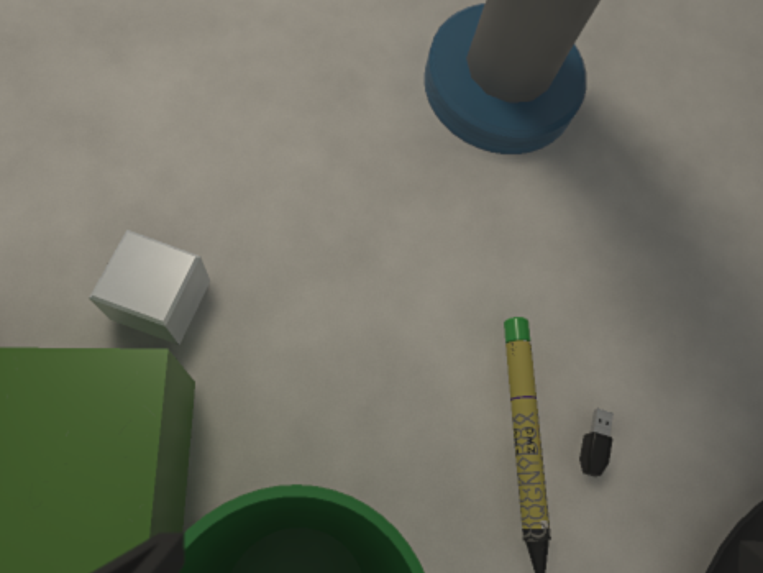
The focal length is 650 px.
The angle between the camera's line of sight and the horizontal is 69°.
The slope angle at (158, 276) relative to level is 0°.
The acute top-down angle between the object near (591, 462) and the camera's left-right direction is 73°.
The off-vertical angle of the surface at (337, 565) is 90°.
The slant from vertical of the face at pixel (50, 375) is 90°.
